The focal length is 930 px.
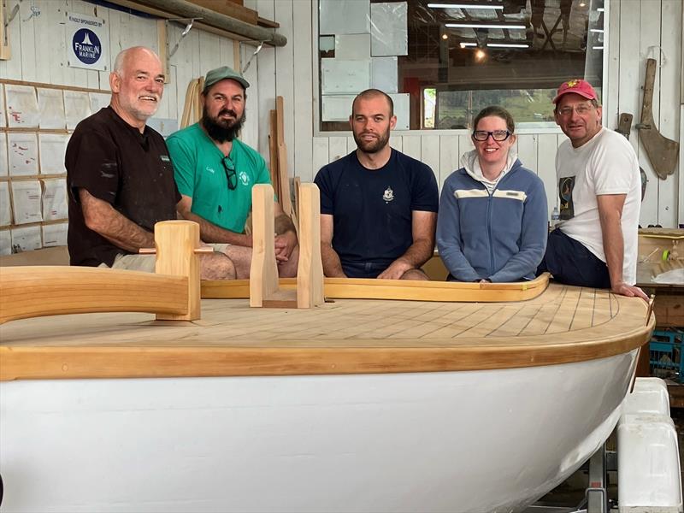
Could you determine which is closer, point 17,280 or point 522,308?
point 17,280

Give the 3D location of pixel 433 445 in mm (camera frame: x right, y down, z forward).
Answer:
(192, 393, 1950)

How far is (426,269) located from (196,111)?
6.04 feet

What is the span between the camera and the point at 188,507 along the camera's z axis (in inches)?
71.7

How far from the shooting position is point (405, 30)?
6.15 m

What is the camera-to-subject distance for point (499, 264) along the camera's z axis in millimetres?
3295

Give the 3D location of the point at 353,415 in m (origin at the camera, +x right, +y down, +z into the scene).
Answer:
(0.02, 0.31, 1.84)

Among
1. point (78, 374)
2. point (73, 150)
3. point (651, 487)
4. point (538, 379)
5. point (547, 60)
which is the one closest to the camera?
point (78, 374)

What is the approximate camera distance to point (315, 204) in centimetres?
244

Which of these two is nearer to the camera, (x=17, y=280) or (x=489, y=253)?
(x=17, y=280)

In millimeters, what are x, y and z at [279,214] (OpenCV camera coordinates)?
(-258, -174, 3836)

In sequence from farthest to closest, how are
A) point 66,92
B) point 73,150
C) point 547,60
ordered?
point 547,60, point 66,92, point 73,150

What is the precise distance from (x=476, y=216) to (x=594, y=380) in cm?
115

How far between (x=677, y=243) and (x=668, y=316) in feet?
2.21

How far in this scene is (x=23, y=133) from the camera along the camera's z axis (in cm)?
390

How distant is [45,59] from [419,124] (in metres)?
2.81

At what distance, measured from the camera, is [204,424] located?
5.78 feet

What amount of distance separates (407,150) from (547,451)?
4212mm

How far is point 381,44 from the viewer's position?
6.21 m

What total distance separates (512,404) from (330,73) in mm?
4672

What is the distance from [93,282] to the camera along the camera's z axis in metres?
1.85

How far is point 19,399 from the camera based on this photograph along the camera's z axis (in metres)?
1.66

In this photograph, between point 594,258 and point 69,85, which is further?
point 69,85
